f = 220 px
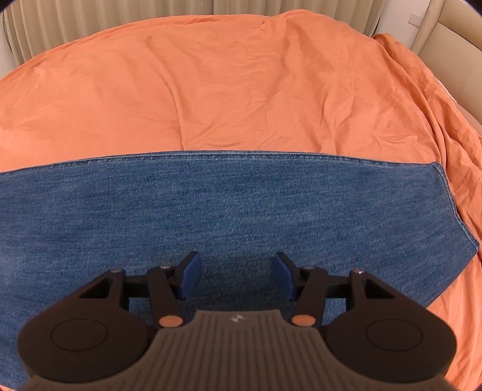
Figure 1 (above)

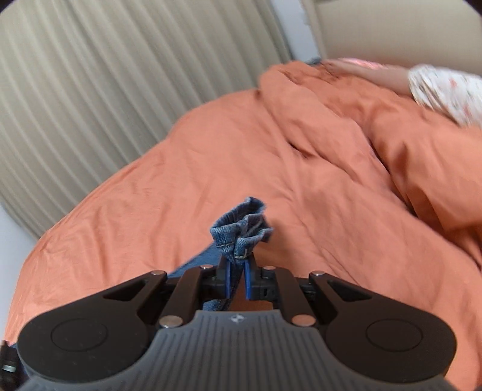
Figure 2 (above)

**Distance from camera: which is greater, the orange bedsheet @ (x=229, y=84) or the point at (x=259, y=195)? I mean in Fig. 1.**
Probably the orange bedsheet @ (x=229, y=84).

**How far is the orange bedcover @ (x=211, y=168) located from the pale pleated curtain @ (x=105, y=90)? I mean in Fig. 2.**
Best guess: 1166 mm.

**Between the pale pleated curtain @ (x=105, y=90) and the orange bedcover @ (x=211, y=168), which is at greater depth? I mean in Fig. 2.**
That's the pale pleated curtain.

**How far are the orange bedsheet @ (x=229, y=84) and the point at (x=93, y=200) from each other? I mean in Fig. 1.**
Approximately 230 mm.

